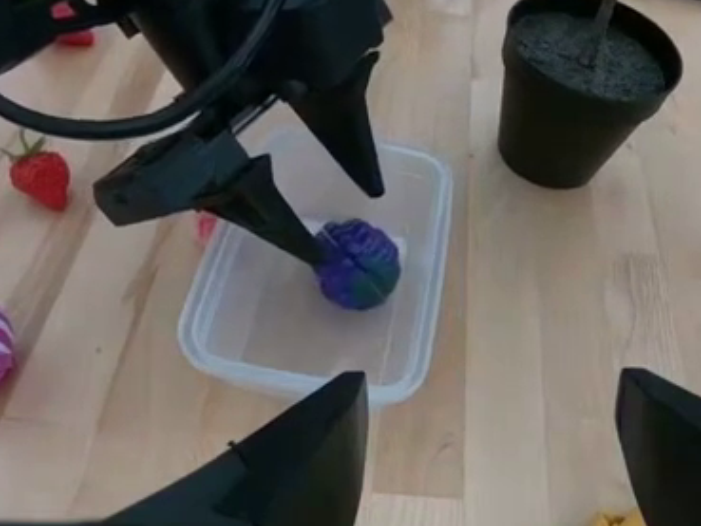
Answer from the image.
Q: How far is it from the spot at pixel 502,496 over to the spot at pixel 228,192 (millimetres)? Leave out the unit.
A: 204
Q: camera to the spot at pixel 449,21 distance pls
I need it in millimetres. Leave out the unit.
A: 558
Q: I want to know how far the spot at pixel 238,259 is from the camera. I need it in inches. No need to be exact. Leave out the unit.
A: 15
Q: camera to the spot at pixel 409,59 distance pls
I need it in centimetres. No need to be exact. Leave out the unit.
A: 52
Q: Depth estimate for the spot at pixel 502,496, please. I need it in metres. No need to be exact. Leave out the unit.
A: 0.31
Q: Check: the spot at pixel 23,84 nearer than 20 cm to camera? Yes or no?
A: no
